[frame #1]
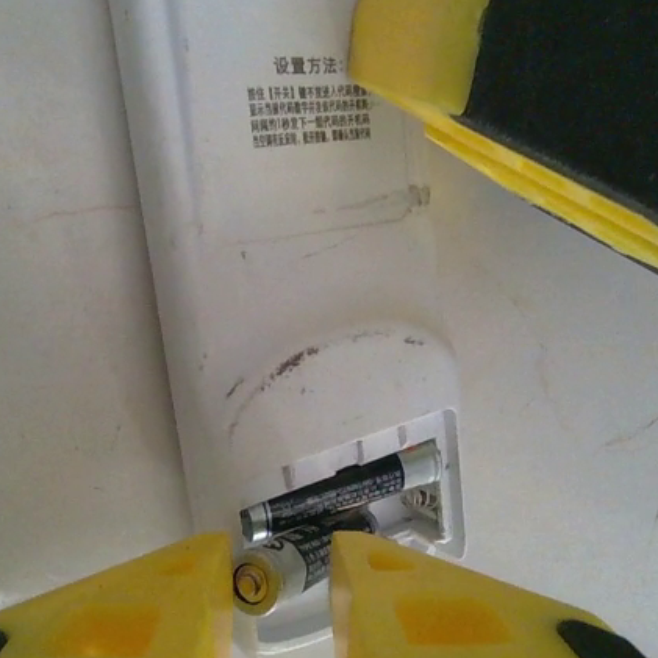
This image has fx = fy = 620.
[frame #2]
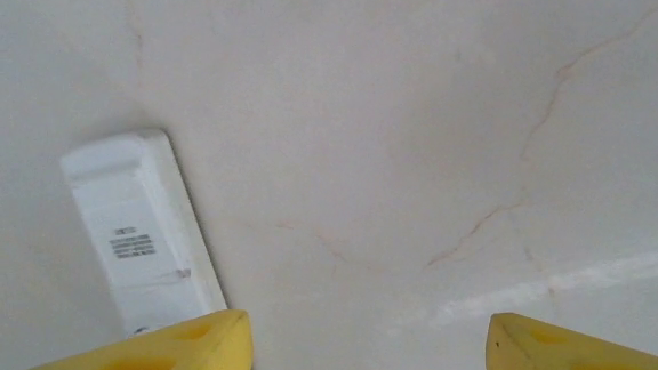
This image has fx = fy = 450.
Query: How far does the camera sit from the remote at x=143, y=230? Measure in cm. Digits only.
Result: 19.6
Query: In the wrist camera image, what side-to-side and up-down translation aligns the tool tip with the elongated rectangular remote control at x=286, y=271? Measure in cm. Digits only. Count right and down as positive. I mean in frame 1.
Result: 0.1, -3.7
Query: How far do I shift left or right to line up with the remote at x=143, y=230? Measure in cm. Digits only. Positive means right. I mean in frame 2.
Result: -9.9
